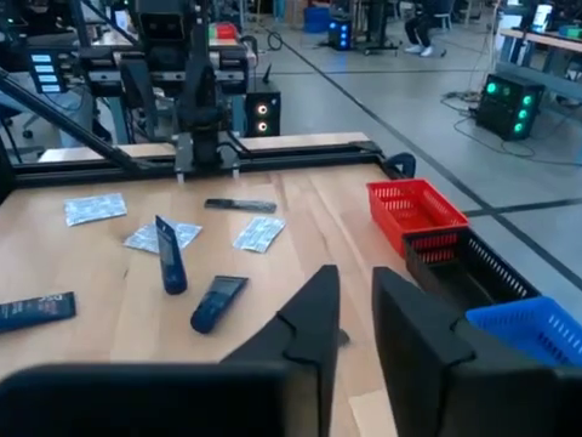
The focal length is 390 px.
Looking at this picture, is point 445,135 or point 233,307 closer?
point 233,307

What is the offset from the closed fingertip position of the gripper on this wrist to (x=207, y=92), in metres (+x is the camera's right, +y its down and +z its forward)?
(-0.123, -0.177, 0.399)

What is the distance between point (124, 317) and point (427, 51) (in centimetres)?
629.6

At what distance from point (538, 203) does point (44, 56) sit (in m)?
2.75

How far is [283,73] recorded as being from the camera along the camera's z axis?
16.414 feet

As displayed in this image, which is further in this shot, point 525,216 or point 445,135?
point 445,135

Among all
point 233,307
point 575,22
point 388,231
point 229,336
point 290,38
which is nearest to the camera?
point 229,336

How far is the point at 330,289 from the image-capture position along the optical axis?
3.41 inches

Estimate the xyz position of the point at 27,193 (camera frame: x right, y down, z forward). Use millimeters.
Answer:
(-471, -45, 740)

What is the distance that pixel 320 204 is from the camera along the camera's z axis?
71.2 cm

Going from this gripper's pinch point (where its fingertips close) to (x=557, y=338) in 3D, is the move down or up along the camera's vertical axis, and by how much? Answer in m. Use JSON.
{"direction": "down", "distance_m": 0.115}

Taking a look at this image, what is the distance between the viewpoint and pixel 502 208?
7.518 ft

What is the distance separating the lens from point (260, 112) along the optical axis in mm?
2668

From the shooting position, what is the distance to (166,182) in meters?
0.78

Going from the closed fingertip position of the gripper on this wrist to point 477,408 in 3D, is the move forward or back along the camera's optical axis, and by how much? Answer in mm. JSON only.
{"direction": "back", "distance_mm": 55}

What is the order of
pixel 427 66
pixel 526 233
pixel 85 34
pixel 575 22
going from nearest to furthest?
pixel 85 34, pixel 526 233, pixel 575 22, pixel 427 66

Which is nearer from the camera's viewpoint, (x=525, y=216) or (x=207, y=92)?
(x=207, y=92)

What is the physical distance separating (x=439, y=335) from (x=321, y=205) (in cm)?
64.7

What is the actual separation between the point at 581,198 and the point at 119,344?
285.9 centimetres

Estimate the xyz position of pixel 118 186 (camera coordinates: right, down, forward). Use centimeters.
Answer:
(-32.4, -6.1, 76.9)

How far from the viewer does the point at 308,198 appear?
733mm

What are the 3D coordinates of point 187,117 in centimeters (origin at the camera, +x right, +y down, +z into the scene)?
(-18.8, -18.5, 73.4)

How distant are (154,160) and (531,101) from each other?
3309 mm

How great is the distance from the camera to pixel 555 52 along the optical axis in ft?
10.24

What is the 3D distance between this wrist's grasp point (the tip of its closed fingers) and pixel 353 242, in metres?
0.52

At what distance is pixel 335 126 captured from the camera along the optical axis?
11.211ft

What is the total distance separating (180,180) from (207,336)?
1.328 feet
